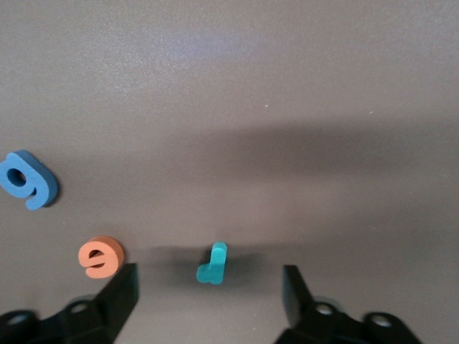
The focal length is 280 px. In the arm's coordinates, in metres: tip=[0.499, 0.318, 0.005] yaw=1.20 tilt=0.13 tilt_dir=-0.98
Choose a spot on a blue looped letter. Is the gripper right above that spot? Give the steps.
Blue looped letter: at (29, 179)
Where the gripper would land: (213, 270)
Error right in the picture ≈ -0.105 m
Error up in the picture ≈ 0.056 m
Picture right, in the arm's axes = (cos(yaw), sin(yaw)) = (cos(1.20), sin(1.20)) = (0.362, 0.932)
Picture up, in the arm's axes = (-sin(yaw), cos(yaw)) = (-0.932, 0.362)
Move = error right × picture right + error up × picture up = -0.105 × (0.362, 0.932) + 0.056 × (-0.932, 0.362) = (-0.090, -0.078) m
Goal = tip + move = (0.499, 0.318) + (-0.090, -0.078) = (0.409, 0.240) m
Distance to move = √((-0.090)² + (-0.078)²) = 0.119 m
Lined up (within 0.02 m)? 0.119 ≥ 0.02, so no
